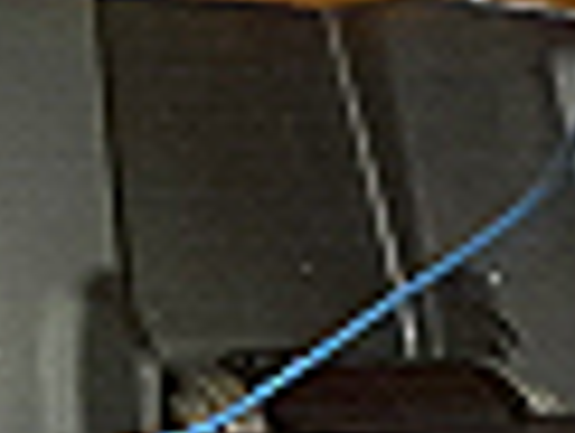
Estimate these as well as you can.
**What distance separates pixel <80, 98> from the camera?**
447 mm, roughly.

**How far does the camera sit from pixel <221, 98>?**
I'd estimate 535 mm.

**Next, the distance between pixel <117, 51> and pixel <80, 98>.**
Close to 74 mm.

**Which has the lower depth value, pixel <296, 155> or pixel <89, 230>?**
Looks like pixel <89, 230>.

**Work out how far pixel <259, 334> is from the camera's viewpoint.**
About 489 mm from the camera.

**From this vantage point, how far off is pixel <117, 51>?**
Roughly 511 mm from the viewpoint.

